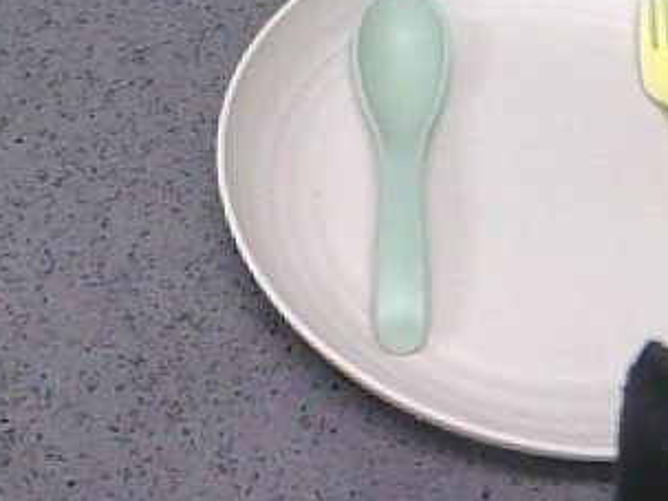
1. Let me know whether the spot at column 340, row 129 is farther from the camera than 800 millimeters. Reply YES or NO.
NO
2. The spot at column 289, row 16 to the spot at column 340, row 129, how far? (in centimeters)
4.5
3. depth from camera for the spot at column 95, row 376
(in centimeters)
33.9
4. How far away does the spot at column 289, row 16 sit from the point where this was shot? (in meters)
0.396
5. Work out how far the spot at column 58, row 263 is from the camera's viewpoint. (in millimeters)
366
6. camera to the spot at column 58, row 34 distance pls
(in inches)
17.2
